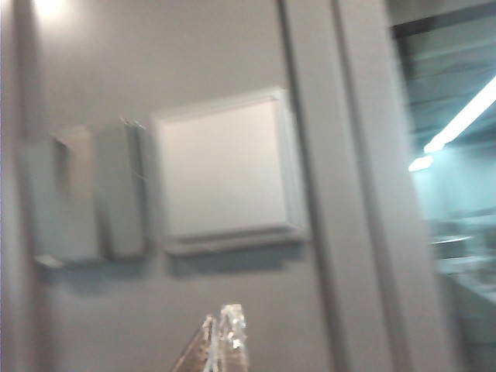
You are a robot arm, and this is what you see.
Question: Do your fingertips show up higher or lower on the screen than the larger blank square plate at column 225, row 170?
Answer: lower

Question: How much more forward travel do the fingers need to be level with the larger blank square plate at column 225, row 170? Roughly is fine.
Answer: around 12 centimetres

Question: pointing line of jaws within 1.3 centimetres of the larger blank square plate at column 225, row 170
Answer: no

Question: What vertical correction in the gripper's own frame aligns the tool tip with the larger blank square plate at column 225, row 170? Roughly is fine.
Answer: 2 centimetres down

